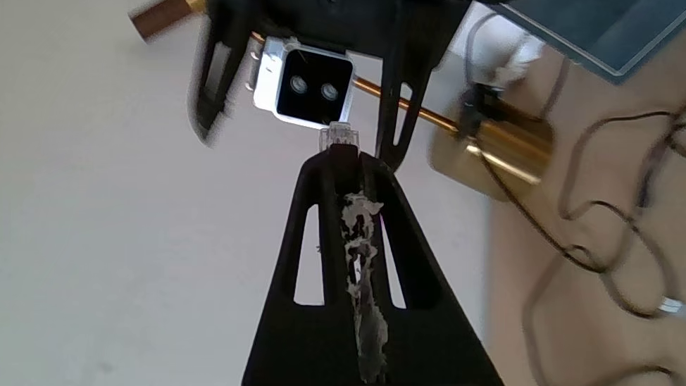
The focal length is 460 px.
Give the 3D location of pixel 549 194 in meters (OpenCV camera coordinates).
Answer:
(0.251, 0.002, 0.582)

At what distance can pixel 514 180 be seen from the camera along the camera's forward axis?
60.5 cm

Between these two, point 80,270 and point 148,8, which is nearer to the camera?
point 80,270

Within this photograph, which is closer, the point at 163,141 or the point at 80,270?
the point at 80,270

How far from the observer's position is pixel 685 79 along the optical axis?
0.472 metres

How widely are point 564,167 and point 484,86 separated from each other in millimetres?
140

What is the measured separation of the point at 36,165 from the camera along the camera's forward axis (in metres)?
0.453

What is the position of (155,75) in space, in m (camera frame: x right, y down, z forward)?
(-0.240, -0.150, 0.555)

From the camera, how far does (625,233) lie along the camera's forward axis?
0.460 meters

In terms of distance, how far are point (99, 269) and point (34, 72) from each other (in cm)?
25.2

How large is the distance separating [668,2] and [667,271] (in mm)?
274

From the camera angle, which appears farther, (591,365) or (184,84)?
(184,84)

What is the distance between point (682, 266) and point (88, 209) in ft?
1.813

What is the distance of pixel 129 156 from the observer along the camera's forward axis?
49.7cm

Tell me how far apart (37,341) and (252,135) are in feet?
1.058

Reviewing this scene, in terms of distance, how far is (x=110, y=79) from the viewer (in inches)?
20.76

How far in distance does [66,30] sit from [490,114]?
53.9 centimetres

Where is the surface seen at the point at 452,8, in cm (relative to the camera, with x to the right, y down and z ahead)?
(4.7, -8.1, 20.2)

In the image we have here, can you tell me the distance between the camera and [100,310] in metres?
0.418

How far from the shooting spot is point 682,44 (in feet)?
1.620

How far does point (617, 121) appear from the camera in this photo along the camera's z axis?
1.743 ft
